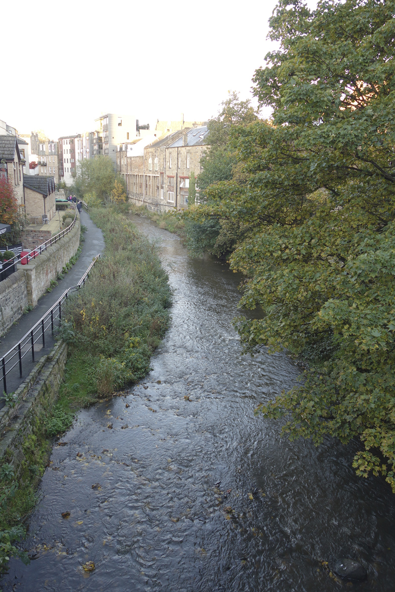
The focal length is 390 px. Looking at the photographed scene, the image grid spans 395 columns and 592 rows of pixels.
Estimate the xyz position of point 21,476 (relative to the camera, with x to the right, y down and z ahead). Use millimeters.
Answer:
(-3432, 3518, 7695)

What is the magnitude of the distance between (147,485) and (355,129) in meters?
7.88

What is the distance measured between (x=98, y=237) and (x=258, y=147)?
25.0 meters

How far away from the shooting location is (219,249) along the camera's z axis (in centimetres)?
2675

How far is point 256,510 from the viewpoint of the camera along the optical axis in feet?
25.9

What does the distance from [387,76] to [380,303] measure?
467cm

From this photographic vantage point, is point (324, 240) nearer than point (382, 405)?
No

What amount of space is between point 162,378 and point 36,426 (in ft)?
15.4

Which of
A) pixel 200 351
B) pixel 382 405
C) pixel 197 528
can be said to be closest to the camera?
pixel 382 405

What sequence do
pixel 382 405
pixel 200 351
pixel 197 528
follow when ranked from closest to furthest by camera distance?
pixel 382 405, pixel 197 528, pixel 200 351

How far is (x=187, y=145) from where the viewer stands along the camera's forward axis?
42719mm

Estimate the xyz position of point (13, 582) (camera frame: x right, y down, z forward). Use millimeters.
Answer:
(-2860, 4456, 6137)

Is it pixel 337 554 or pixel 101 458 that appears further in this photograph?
pixel 101 458

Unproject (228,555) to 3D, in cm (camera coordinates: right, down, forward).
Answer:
(54, 456, 693)

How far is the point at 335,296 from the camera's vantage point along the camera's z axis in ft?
23.8

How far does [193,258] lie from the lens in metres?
30.0

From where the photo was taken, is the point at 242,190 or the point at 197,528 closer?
the point at 197,528

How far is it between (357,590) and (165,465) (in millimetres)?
4313

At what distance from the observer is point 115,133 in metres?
75.1

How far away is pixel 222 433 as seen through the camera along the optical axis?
33.5 feet

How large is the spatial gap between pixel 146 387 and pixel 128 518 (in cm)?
506

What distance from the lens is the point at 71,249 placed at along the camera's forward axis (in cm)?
2294

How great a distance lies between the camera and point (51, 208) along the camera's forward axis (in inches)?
1359
